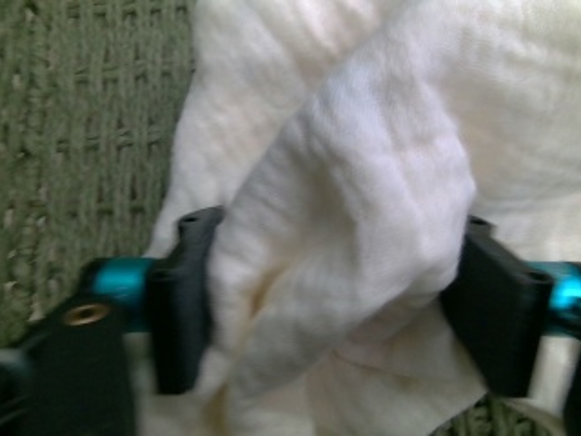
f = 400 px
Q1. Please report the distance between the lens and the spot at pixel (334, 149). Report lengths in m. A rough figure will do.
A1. 0.08 metres

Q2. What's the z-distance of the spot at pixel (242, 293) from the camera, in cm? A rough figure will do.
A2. 9 centimetres

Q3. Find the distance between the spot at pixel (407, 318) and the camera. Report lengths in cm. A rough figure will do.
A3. 9 centimetres

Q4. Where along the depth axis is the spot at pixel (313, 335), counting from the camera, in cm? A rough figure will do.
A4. 8 centimetres

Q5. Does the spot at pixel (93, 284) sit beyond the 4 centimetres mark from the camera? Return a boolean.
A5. true

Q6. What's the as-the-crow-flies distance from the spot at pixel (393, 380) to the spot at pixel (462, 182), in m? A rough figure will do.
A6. 0.05 metres

